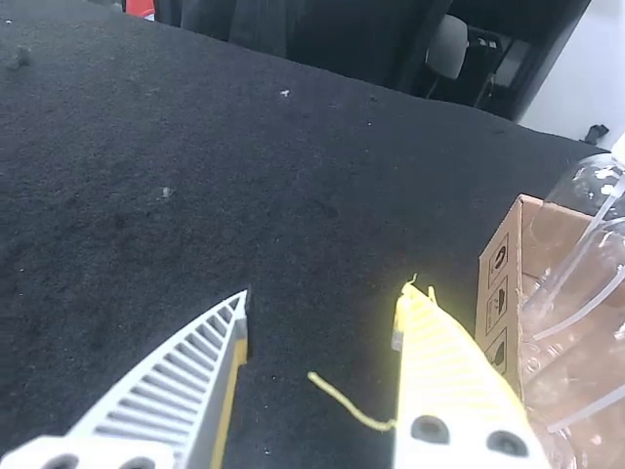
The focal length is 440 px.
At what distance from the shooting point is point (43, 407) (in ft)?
0.632

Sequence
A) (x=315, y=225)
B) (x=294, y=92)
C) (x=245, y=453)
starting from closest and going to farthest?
(x=245, y=453) < (x=315, y=225) < (x=294, y=92)

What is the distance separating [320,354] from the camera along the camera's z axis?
0.228 metres

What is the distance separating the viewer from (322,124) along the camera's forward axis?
0.381 metres

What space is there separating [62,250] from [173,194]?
0.245ft

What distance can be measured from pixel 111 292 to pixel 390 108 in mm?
292

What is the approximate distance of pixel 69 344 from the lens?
0.214m

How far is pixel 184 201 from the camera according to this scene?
11.54 inches

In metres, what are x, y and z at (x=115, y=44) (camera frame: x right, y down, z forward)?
(-0.181, -0.180, 0.434)

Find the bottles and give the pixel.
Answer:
[585,294]

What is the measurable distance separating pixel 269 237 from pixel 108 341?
108 mm

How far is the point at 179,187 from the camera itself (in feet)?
0.993

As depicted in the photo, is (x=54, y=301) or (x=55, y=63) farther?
(x=55, y=63)

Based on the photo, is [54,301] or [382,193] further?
[382,193]

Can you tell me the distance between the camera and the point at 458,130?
1.312 feet

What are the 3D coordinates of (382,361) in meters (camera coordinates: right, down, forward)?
(0.042, 0.068, 0.230)

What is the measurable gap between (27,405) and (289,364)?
0.116 m

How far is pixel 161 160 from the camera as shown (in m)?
0.319
